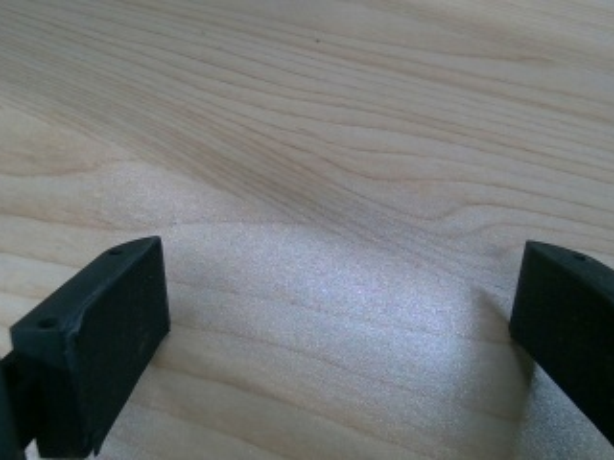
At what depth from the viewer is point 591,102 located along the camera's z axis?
16.3cm

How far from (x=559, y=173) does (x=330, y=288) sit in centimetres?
9.3

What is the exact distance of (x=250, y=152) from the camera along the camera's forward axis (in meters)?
0.15

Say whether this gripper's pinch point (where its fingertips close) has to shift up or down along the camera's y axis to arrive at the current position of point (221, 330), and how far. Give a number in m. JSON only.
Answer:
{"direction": "down", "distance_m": 0.023}

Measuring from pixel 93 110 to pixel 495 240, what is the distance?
0.15 metres

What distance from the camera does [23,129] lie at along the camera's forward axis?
154mm

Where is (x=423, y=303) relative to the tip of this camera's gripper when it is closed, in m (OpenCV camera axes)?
(0.027, 0.016, 0.012)

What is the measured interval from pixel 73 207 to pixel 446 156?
130mm

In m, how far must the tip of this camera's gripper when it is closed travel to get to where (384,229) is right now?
0.03

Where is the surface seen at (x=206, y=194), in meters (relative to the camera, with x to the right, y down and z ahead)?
(-0.034, -0.012, 0.142)

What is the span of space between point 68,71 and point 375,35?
0.13m

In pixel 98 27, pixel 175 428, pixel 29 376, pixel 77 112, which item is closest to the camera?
pixel 29 376

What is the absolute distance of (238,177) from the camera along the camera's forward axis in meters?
0.14

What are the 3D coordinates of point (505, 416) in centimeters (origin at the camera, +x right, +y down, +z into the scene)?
(5.3, 5.0, 11.1)

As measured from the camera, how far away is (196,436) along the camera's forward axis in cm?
10.7

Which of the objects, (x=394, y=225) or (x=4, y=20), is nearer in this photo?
(x=394, y=225)

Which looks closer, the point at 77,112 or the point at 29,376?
the point at 29,376

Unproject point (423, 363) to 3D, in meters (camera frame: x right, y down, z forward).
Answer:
(0.032, 0.037, 0.117)

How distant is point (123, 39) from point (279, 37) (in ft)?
0.22

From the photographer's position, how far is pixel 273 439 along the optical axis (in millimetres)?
107

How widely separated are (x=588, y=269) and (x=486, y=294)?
4.8 centimetres

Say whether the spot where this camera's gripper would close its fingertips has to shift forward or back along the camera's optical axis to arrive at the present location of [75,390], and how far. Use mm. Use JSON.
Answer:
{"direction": "back", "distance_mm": 51}

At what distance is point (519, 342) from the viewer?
0.12 m

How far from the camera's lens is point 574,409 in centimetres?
11.2

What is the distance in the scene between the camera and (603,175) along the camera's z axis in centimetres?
14.7

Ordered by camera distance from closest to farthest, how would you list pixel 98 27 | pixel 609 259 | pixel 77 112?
pixel 609 259 < pixel 77 112 < pixel 98 27

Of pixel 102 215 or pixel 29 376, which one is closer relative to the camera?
pixel 29 376
